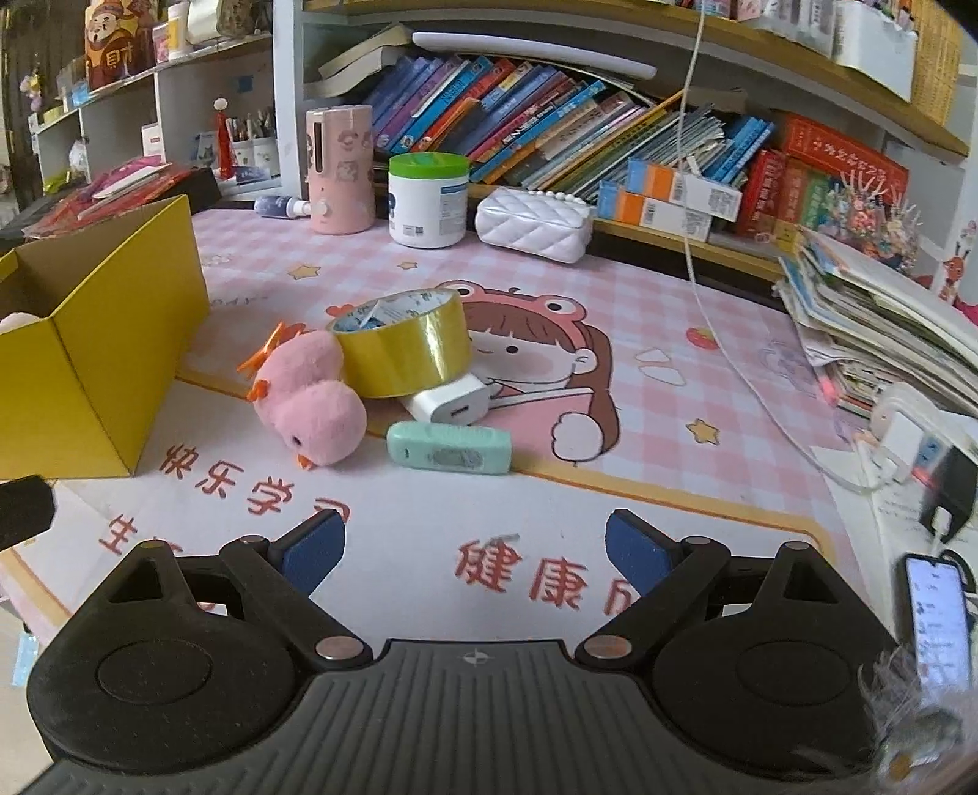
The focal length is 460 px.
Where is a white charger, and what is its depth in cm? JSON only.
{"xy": [448, 403], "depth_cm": 26.7}
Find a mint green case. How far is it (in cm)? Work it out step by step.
Pixel: (448, 449)
Endpoints: (386, 442), (512, 453)
Apparent size = sqrt((512 - 386)**2 + (453 - 442)**2) = 126 px
Physical size ~ 7.0 cm
Distance from the camera = focal length * physical size / apparent size = 460 * 7.0 / 126 = 25.6 cm
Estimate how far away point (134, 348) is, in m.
0.244
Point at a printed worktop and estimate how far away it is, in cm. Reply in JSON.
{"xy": [428, 539], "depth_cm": 22.5}
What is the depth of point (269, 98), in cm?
79.0
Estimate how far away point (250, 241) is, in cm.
52.5
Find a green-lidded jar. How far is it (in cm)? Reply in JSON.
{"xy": [428, 199], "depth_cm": 46.1}
